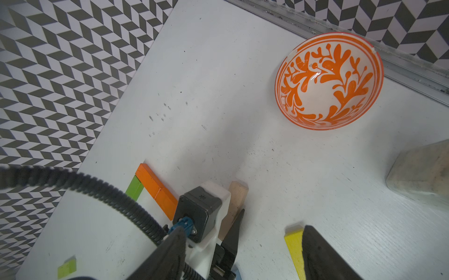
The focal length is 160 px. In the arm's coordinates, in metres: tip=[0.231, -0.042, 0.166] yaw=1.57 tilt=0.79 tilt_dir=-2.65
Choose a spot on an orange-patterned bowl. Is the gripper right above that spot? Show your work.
Orange-patterned bowl: at (291, 73)
Going straight down, the gripper lands at: (280, 202)
Error right in the image ≈ 0.028 m
Error up in the image ≈ 0.179 m
Image right, in the arm's axes = (cos(yaw), sin(yaw)) = (cos(1.57), sin(1.57)) = (0.001, 1.000)
Image up, in the arm's axes = (-sin(yaw), cos(yaw)) = (-1.000, 0.001)
Move = error right · image right + error up · image up = 0.028 · (0.001, 1.000) + 0.179 · (-1.000, 0.001) = (-0.179, 0.028) m
Target = tip + move = (0.231, -0.042) + (-0.179, 0.028) = (0.052, -0.014) m
Length of the move = √((-0.179)² + 0.028²) = 0.181 m
Lined up (within 0.02 m)? 0.181 ≥ 0.02, so no
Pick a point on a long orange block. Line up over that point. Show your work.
Long orange block: at (156, 188)
Going straight down, the gripper lands at: (280, 202)
Error right in the image ≈ -0.243 m
Error up in the image ≈ 0.011 m
Image right, in the arm's axes = (cos(yaw), sin(yaw)) = (cos(1.57), sin(1.57)) = (0.001, 1.000)
Image up, in the arm's axes = (-sin(yaw), cos(yaw)) = (-1.000, 0.001)
Move = error right · image right + error up · image up = -0.243 · (0.001, 1.000) + 0.011 · (-1.000, 0.001) = (-0.011, -0.243) m
Target = tip + move = (0.231, -0.042) + (-0.011, -0.243) = (0.220, -0.285) m
Length of the move = √((-0.011)² + (-0.243)²) = 0.243 m
Lined up to begin with (within 0.02 m)? 0.243 ≥ 0.02, so no
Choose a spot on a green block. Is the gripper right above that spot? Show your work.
Green block: at (135, 190)
Going straight down, the gripper lands at: (280, 202)
Error right in the image ≈ -0.312 m
Error up in the image ≈ 0.006 m
Image right, in the arm's axes = (cos(yaw), sin(yaw)) = (cos(1.57), sin(1.57)) = (0.001, 1.000)
Image up, in the arm's axes = (-sin(yaw), cos(yaw)) = (-1.000, 0.001)
Move = error right · image right + error up · image up = -0.312 · (0.001, 1.000) + 0.006 · (-1.000, 0.001) = (-0.006, -0.312) m
Target = tip + move = (0.231, -0.042) + (-0.006, -0.312) = (0.225, -0.354) m
Length of the move = √((-0.006)² + (-0.312)²) = 0.312 m
Lined up (within 0.02 m)? 0.312 ≥ 0.02, so no
